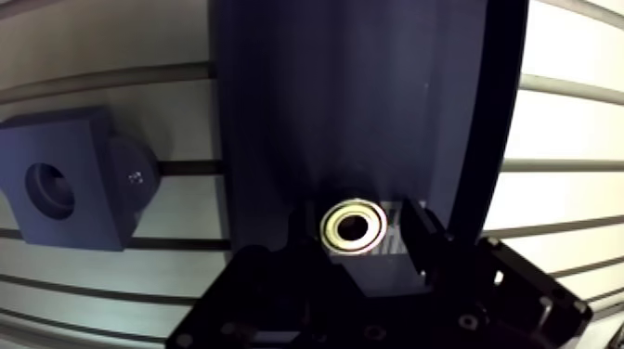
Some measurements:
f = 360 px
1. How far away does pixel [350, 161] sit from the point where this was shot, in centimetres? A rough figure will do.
17 cm
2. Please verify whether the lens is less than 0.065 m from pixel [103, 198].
no
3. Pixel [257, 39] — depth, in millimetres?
144 mm
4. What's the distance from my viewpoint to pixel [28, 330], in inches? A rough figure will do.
10 in
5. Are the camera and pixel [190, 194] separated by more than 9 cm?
yes
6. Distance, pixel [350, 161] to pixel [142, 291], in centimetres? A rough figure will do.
16 cm
